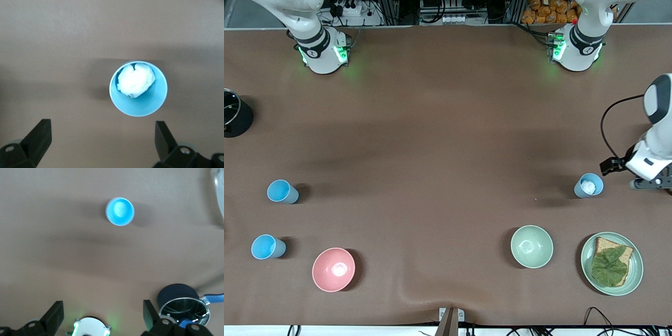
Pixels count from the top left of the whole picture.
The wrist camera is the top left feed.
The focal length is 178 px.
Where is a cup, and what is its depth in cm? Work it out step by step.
Location: (150, 100)
Edge pixels: (118, 108), (158, 68)
Size in the image = √((158 − 118)² + (108 − 68)²) = 57 px
Actual size ≈ 8.0 cm
Depth = focal length × actual size / size in the image = 178 × 8.0 / 57 = 25.0 cm
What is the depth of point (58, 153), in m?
0.346
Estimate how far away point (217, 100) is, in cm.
32.0
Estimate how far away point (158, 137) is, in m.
0.139
